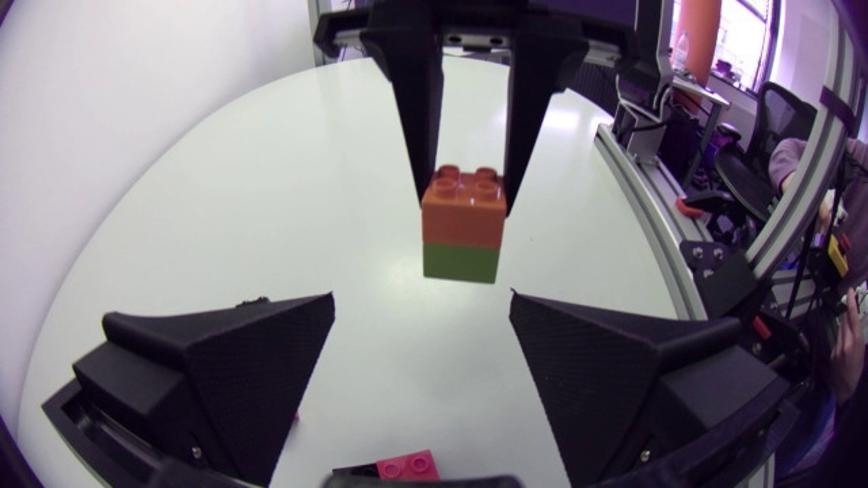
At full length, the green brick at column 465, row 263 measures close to 30 mm.
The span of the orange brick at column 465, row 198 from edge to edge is 30 mm.
